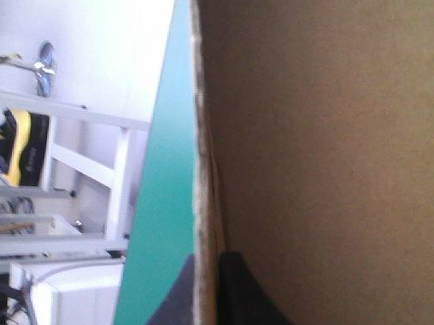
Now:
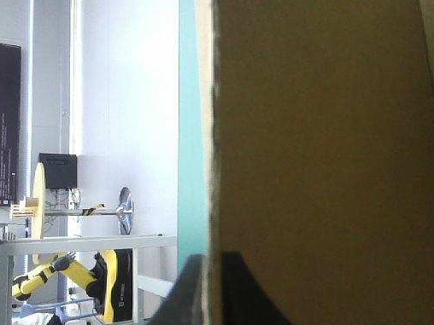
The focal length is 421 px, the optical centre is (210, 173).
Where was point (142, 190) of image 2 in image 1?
[68, 52]
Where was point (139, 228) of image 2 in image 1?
[59, 93]
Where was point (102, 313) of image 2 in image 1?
[6, 173]
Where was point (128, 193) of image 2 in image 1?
[51, 50]
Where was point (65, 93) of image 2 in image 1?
out of view
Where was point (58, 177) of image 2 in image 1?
out of view
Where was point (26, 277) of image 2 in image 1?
out of view
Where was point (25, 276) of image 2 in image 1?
out of view
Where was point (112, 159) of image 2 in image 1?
[36, 5]
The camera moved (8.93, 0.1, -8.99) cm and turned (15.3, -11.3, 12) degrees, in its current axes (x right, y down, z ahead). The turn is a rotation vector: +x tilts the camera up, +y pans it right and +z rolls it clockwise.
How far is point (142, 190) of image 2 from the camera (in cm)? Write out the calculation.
In image 1: (68, 52)
Lens distortion: small
Without the rotation = (68, 52) rotated by (-15.3, 11.3, -12) degrees = (150, 191)
Disparity in x = 150 − 142 = 8 px, too small to triangulate
Depth by eye ≈ 328.6 cm
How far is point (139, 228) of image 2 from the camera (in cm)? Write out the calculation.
In image 1: (59, 93)
Lens distortion: small
Without the rotation = (59, 93) rotated by (-15.3, 11.3, -12) degrees = (147, 230)
Disparity in x = 147 − 139 = 8 px, too small to triangulate
Depth by eye ≈ 331.2 cm
